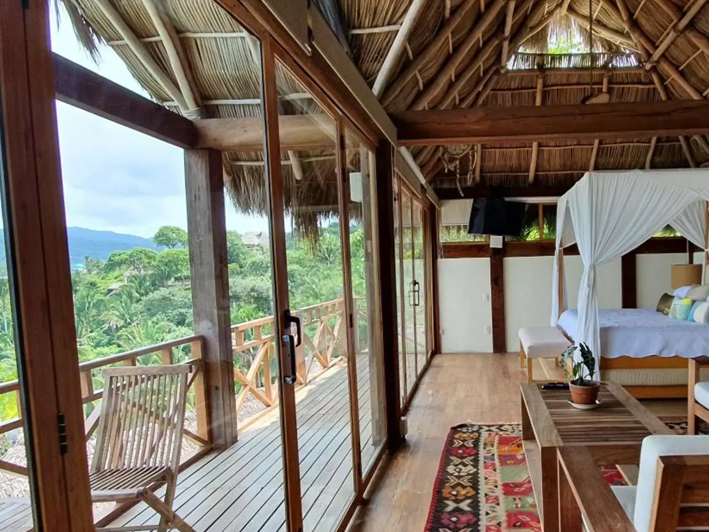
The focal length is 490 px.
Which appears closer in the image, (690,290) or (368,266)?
(368,266)

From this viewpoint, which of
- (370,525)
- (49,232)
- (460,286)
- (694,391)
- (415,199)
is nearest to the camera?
(49,232)

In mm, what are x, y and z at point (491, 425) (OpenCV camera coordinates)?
(1113, 1282, 3692)

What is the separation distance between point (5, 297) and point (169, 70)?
3.19 ft

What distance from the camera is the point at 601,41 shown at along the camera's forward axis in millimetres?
5152

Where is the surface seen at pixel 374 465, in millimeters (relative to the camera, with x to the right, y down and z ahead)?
(161, 1279, 3094)

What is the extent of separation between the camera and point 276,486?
195cm

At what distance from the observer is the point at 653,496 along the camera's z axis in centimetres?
93

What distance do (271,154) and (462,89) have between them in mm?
3928

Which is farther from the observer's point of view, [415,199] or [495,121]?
[415,199]

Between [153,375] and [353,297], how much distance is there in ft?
4.34

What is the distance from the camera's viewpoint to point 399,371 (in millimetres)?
4211

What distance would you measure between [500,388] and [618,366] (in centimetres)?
126

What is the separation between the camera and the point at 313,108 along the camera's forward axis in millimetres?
2442

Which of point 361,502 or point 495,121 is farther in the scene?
point 495,121

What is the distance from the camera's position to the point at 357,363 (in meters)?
2.76

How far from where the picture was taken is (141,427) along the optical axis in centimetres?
178

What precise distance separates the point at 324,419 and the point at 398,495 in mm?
634

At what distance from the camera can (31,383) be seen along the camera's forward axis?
0.91 meters

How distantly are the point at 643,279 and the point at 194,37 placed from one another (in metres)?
6.76

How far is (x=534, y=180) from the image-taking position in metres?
6.93

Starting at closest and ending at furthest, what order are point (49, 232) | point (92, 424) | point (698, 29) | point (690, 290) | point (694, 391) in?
point (49, 232)
point (92, 424)
point (694, 391)
point (698, 29)
point (690, 290)

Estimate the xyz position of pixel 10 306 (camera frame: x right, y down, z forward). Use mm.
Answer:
(-528, 71, 929)
